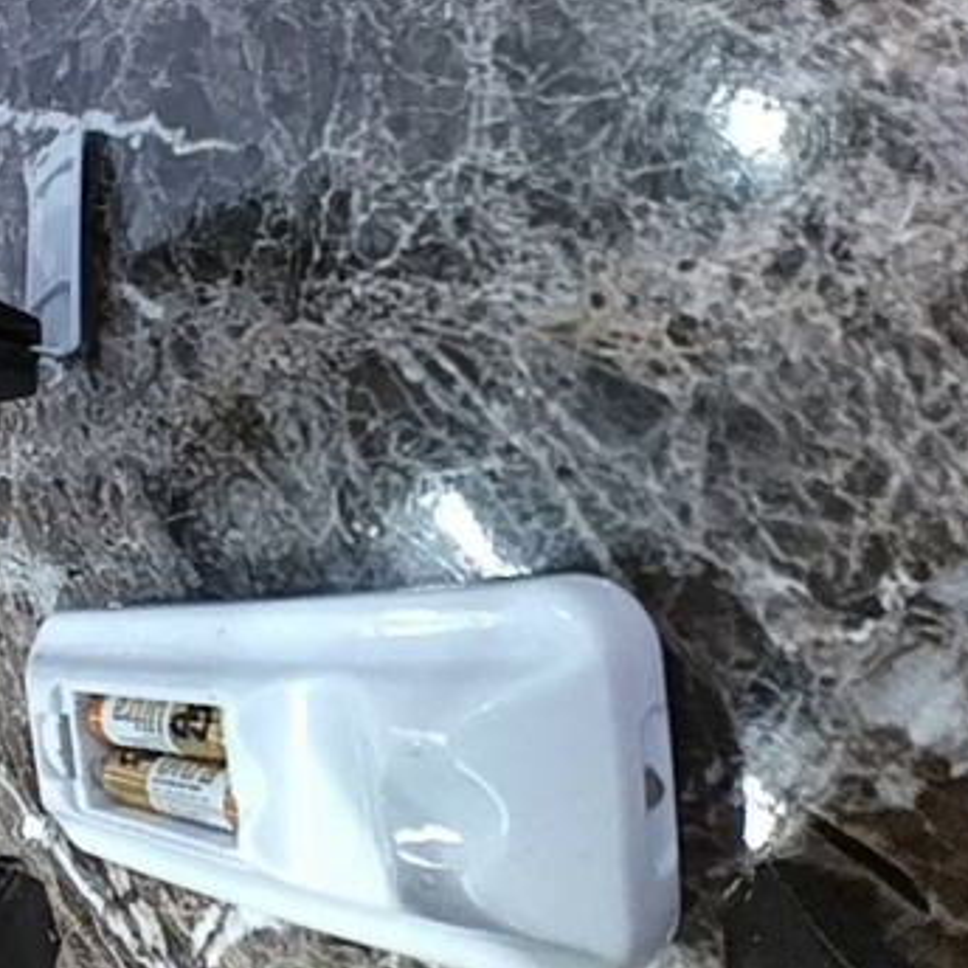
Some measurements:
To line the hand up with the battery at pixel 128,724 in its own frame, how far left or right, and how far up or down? left by 4.4 cm, then down by 2.0 cm
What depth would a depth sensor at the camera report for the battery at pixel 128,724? around 14.9 cm
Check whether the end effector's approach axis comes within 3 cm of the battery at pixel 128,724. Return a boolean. false
